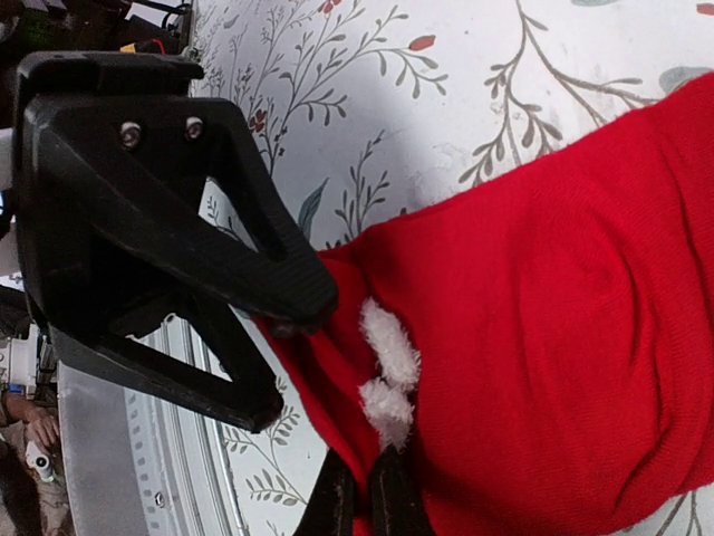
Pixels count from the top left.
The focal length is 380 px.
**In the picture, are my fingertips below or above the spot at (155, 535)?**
above

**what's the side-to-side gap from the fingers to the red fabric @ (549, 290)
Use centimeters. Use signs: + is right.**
+4

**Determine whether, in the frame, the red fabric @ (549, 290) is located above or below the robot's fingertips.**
above

